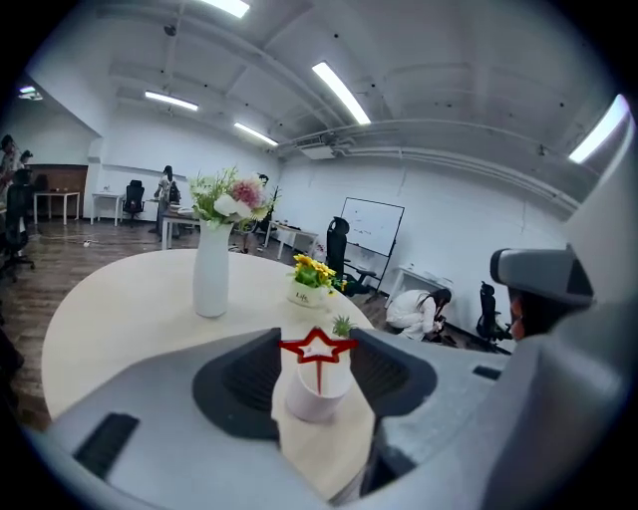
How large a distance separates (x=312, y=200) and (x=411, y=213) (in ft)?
8.505

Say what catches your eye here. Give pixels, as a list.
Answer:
- small white cup (317, 397)
- red star stick (317, 346)

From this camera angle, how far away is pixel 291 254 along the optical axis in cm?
397.7

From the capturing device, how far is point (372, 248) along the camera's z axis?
2640 millimetres

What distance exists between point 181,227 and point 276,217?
2937 millimetres

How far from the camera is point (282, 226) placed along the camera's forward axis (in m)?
3.444

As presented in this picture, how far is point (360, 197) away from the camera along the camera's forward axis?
3244mm

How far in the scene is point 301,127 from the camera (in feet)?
10.592

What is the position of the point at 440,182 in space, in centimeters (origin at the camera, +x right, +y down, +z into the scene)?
(232.8, -135.8, 222.0)

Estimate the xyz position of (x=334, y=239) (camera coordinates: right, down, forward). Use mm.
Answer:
(182, -156, 1582)

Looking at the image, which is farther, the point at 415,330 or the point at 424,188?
the point at 424,188

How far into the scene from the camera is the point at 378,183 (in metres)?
2.991

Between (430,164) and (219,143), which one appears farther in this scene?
(219,143)

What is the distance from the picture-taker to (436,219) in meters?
2.293

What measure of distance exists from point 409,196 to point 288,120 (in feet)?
11.198

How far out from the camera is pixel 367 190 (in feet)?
10.318

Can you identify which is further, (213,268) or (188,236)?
(188,236)

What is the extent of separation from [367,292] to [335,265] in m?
0.555
